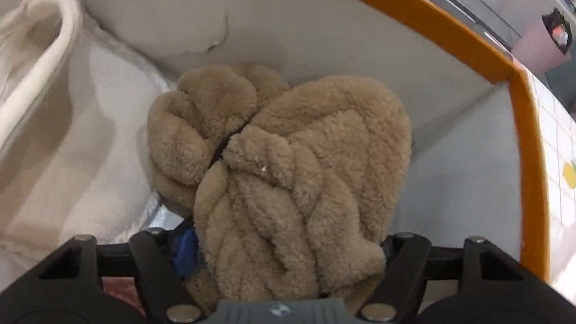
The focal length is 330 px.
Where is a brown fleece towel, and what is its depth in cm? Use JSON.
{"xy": [293, 211], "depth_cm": 9.8}
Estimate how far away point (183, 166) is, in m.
0.118
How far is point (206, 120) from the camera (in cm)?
12.1
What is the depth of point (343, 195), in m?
0.097
